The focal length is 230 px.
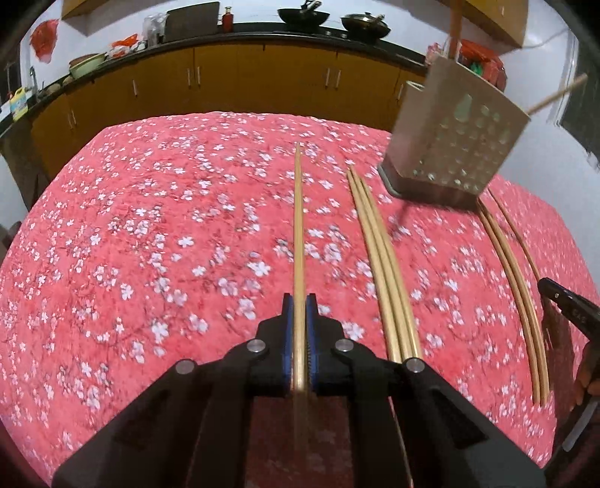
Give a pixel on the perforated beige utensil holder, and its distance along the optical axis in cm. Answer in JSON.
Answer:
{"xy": [458, 135], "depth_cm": 15.0}

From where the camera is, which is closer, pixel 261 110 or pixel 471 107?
pixel 471 107

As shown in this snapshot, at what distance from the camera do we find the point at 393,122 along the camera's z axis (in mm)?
1215

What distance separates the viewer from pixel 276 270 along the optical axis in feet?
0.475

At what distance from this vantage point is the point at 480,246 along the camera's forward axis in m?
0.186

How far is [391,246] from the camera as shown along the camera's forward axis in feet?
0.540

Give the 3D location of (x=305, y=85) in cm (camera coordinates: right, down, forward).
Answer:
(3.5, -86.7, 104.2)

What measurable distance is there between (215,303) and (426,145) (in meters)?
0.202

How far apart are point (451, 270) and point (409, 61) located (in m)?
1.374

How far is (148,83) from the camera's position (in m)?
0.875

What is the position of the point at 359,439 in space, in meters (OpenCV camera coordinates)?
(0.014, 0.045, 0.038)

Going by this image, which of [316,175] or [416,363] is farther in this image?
[316,175]

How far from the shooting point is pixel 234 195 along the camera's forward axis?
184 mm

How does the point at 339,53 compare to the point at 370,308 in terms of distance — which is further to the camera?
the point at 339,53

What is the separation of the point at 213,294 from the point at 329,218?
103mm

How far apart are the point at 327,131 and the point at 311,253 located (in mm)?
202

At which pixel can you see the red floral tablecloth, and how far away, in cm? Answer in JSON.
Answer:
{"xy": [149, 244], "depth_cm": 14.3}

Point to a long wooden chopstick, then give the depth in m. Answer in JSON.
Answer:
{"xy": [297, 232], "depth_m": 0.159}

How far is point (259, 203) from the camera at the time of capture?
180mm

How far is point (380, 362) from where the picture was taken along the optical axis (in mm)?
63
